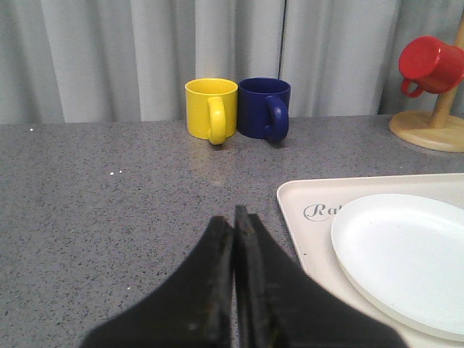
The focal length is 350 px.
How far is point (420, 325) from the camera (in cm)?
28.6
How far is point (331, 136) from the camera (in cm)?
61.5
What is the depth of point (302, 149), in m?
0.571
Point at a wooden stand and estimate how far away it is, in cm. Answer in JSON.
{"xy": [436, 130], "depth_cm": 61.0}
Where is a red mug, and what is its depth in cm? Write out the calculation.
Position in the image: (431, 63)
Endpoints: (429, 36), (434, 93)
Apparent span = √((434 - 429)² + (93 - 36)²) = 57 px
Real span ≈ 8.5 cm
Depth = focal length · real span / apparent span = 350 · 8.5 / 57 = 52.2 cm
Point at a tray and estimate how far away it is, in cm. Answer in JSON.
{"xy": [309, 203], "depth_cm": 44.3}
